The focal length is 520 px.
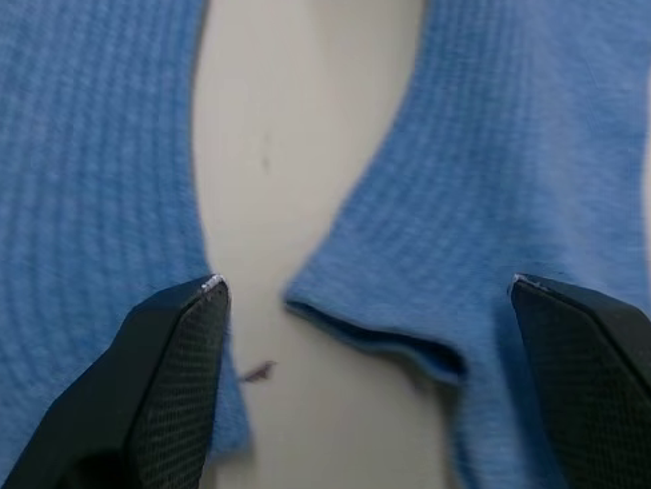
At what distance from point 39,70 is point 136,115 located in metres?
0.020

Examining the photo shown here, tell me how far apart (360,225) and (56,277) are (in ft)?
0.188

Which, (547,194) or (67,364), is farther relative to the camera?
(547,194)

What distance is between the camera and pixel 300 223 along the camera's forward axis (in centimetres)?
10.5

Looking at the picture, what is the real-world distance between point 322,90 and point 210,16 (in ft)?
0.098

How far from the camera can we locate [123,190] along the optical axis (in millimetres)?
96

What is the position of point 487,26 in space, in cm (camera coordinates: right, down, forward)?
(3.9, -5.2, 12.4)

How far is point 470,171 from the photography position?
0.369ft

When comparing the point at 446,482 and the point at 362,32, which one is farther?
the point at 362,32

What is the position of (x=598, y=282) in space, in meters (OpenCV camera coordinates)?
(0.059, 0.008, 0.112)

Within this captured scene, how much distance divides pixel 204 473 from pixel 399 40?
4.11 inches

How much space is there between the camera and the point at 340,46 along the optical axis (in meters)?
0.123

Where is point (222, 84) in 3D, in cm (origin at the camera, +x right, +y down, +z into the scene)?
(-2.2, -3.4, 11.1)

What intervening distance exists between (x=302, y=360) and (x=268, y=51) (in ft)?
0.225

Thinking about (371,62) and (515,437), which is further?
(371,62)

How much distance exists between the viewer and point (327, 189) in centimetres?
10.9

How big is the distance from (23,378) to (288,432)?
4.4 centimetres

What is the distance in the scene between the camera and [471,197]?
0.365 ft

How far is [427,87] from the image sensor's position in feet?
0.399

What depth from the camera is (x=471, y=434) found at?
9.6 cm

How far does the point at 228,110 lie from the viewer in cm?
10.9
